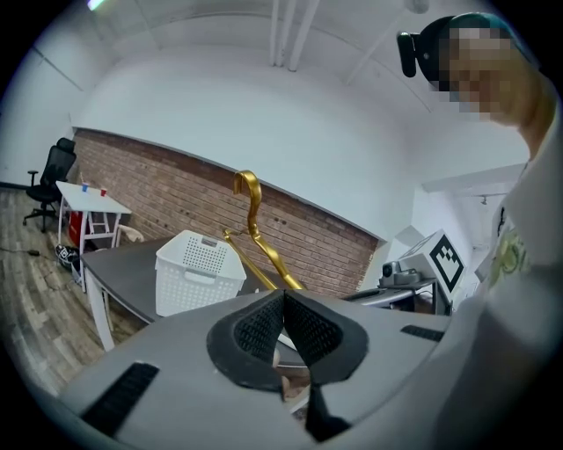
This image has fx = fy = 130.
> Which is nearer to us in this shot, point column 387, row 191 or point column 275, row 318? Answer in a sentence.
Point column 387, row 191 and point column 275, row 318 differ in depth, and the closer of them is point column 275, row 318.
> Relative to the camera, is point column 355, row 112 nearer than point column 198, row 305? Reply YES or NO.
NO
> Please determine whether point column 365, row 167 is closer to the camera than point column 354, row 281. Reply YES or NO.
YES
